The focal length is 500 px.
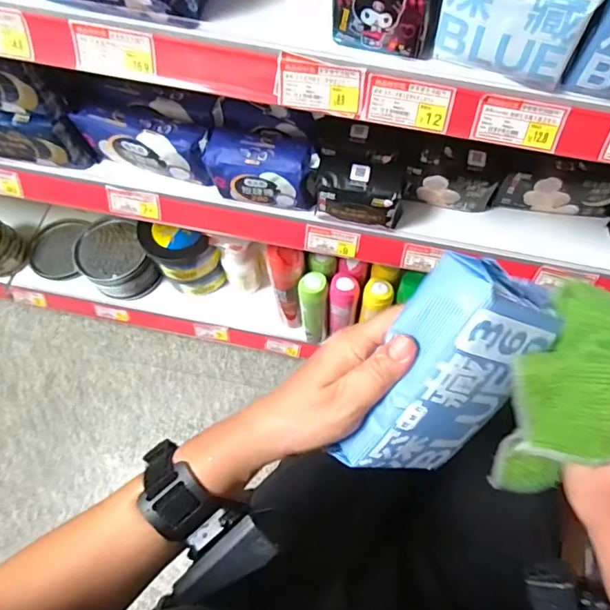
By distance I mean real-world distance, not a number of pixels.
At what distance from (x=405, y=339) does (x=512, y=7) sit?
25.3 centimetres

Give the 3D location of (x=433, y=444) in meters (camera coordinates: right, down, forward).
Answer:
(0.087, 0.092, 0.330)

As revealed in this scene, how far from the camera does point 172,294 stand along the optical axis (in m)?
1.196

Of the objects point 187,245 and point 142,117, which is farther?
point 187,245

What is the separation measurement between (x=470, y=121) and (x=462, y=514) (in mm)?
420

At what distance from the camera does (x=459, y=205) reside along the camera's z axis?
0.636m

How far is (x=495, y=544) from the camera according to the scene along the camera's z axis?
535 millimetres

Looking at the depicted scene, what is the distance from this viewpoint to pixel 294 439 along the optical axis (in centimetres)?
30.9

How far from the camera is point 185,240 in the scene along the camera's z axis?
92.3 centimetres

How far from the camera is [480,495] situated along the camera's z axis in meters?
0.554

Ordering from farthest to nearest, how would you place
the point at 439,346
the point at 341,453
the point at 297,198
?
1. the point at 297,198
2. the point at 341,453
3. the point at 439,346

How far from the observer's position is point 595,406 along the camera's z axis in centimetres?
26.1

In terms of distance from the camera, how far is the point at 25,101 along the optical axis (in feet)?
1.969

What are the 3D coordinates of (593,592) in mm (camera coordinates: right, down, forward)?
(181, 179, 303)

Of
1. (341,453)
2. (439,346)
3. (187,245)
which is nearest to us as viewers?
(439,346)

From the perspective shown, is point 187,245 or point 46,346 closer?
point 187,245

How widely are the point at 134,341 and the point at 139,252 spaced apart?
0.239 meters

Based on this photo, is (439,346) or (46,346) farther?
(46,346)

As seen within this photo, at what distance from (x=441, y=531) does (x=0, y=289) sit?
40.14 inches

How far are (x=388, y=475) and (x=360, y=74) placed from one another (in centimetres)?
42.7

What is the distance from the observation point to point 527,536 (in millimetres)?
524

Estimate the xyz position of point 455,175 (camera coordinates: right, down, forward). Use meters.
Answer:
(0.187, -0.160, 0.592)

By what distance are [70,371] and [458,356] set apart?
1037 millimetres
